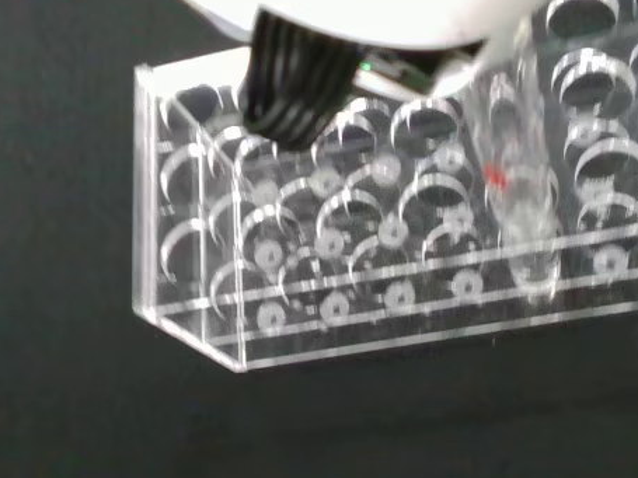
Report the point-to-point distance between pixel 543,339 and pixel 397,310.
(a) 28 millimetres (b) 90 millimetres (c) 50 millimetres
(c) 50 millimetres
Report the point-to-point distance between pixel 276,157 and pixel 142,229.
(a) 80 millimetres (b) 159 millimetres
(a) 80 millimetres
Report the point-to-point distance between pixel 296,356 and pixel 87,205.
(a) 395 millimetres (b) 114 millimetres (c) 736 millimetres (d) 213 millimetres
(b) 114 millimetres
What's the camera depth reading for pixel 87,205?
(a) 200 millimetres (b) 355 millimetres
(b) 355 millimetres
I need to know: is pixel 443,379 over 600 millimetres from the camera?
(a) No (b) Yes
(a) No
